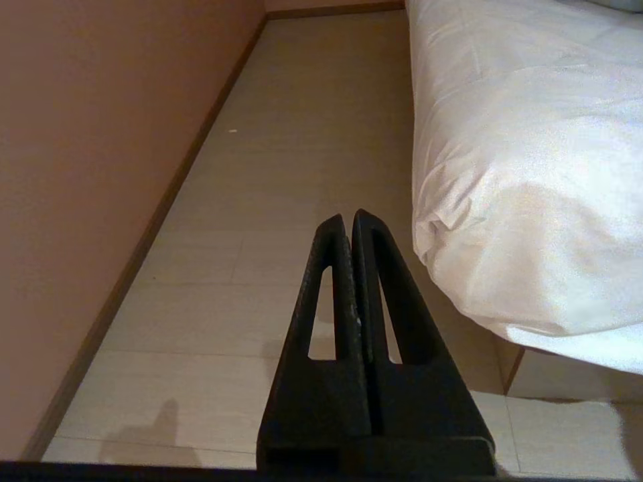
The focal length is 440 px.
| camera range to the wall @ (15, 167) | 0.755 metres |
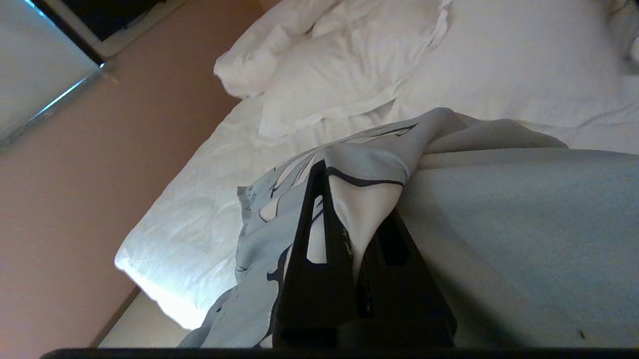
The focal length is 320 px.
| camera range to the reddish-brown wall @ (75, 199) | 1.767 metres |
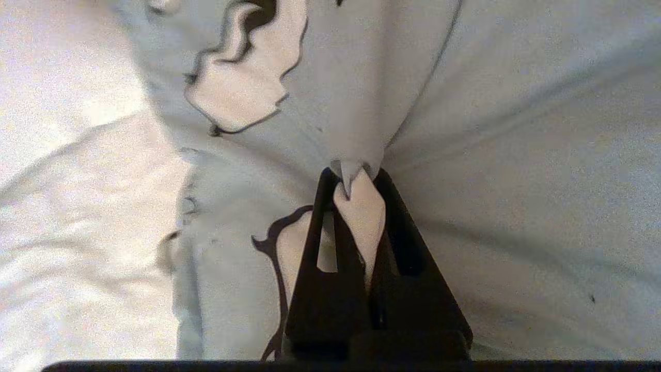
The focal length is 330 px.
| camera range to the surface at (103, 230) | 0.497 metres |
